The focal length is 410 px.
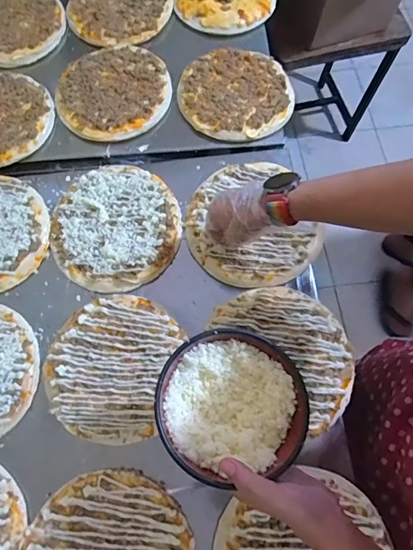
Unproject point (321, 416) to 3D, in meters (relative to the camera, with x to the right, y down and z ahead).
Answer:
(0.147, 0.184, 0.537)

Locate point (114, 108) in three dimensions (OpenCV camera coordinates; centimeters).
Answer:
(-16.6, -29.7, 71.4)

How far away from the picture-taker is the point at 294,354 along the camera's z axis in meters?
0.556

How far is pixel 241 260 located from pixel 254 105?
0.991 ft

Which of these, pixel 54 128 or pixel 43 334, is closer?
pixel 43 334

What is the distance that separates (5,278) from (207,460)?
406mm

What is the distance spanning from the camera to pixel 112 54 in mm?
755

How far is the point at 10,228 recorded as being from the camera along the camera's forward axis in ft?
1.998

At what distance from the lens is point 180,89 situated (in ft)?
2.388

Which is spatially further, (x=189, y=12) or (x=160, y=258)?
(x=189, y=12)

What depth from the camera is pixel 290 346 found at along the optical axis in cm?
55.9

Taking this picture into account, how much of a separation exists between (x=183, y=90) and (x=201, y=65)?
6.3 cm

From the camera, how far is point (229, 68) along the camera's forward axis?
744 millimetres

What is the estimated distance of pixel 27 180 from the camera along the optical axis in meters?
0.659

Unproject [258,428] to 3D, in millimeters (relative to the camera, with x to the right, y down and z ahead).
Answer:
(50, 153, 406)

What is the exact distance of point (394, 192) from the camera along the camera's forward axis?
393mm

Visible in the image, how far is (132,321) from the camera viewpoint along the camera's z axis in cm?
56.2

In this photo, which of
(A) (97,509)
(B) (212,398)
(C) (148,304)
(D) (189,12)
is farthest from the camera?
(D) (189,12)

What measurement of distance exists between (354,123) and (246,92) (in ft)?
3.299

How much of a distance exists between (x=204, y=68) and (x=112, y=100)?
0.578ft

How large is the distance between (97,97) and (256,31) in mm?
344

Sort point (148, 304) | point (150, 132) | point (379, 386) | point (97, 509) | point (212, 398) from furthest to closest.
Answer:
point (150, 132), point (379, 386), point (148, 304), point (97, 509), point (212, 398)

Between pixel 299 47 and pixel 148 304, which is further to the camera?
pixel 299 47
